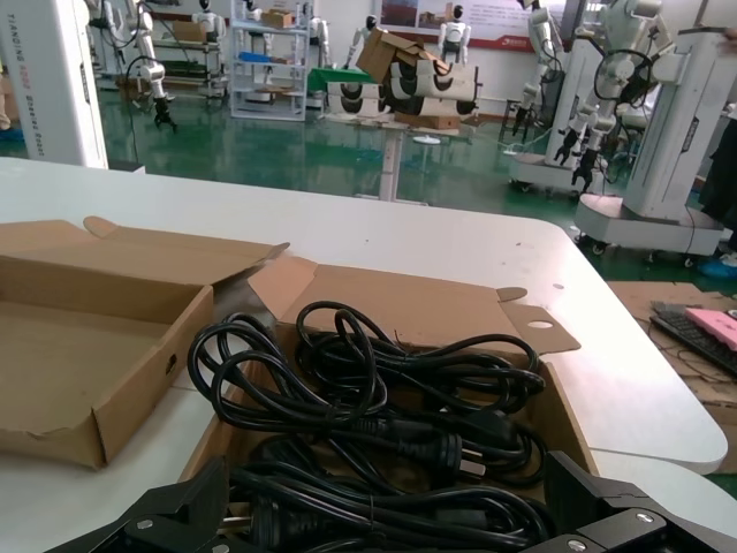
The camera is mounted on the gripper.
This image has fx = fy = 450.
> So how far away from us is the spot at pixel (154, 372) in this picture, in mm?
350mm
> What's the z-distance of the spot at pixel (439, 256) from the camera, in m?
0.730m
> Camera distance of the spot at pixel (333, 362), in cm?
36.7cm
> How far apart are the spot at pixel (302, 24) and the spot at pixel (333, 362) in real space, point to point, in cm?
530.8cm
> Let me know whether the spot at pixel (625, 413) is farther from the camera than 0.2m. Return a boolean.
True
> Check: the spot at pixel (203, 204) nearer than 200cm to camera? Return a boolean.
True
